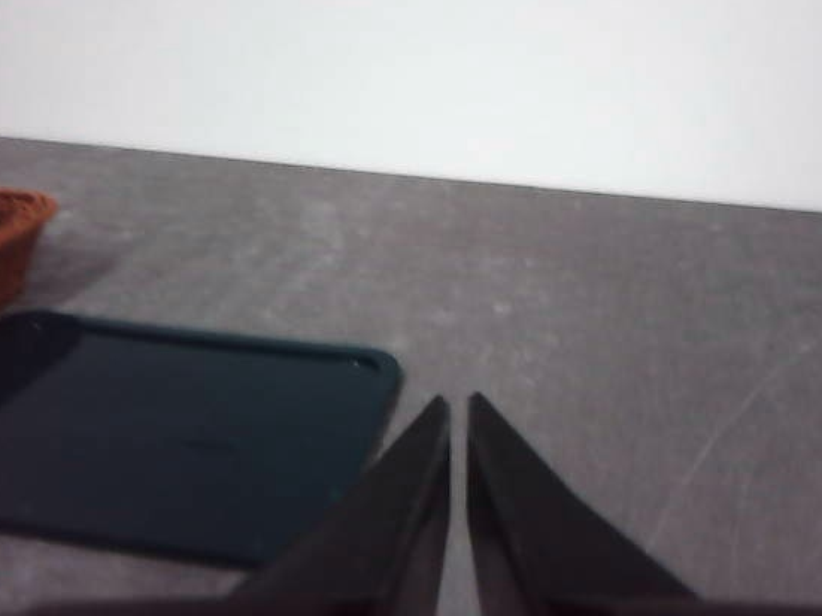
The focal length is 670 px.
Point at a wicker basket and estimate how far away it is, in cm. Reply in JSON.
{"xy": [0, 251], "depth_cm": 43.2}
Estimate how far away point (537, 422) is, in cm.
37.8
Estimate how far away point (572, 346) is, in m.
0.449
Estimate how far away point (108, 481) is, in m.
0.320
